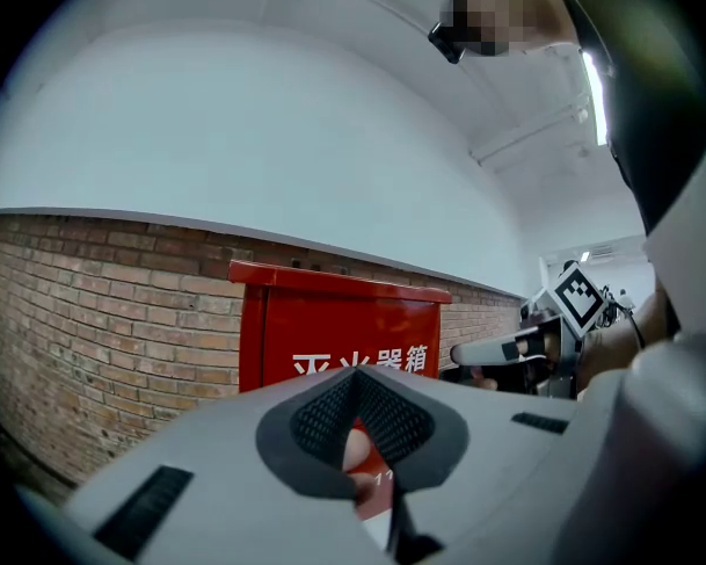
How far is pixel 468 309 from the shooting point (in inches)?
47.10

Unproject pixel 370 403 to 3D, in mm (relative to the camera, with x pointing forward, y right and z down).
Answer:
(93, 10, 73)

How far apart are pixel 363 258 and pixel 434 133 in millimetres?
1233

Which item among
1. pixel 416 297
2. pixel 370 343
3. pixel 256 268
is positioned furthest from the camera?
pixel 416 297

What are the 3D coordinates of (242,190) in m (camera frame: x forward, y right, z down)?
(0.436, -0.329, -0.272)

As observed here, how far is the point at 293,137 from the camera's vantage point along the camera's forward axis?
519 mm

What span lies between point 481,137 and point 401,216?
190.3 cm

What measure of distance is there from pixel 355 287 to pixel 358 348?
0.082 meters

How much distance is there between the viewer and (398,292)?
0.249 m

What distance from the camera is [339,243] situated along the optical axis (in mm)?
570

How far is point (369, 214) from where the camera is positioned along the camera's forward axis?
2.106 ft

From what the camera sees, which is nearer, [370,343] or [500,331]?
[370,343]

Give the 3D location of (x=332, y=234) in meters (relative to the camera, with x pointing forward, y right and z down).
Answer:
(0.560, -0.069, -0.156)

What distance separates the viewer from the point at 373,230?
64.4cm

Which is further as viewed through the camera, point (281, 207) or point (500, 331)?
point (500, 331)

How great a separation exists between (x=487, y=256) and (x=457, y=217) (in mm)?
490

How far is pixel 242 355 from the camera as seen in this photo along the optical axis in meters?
0.166

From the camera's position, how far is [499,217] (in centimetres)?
146.8

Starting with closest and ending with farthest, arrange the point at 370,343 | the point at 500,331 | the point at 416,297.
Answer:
the point at 370,343 < the point at 416,297 < the point at 500,331

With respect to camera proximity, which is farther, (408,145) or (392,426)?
(408,145)

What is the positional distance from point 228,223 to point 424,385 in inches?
21.76

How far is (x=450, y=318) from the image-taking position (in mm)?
1062

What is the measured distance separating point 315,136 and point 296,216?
0.375m
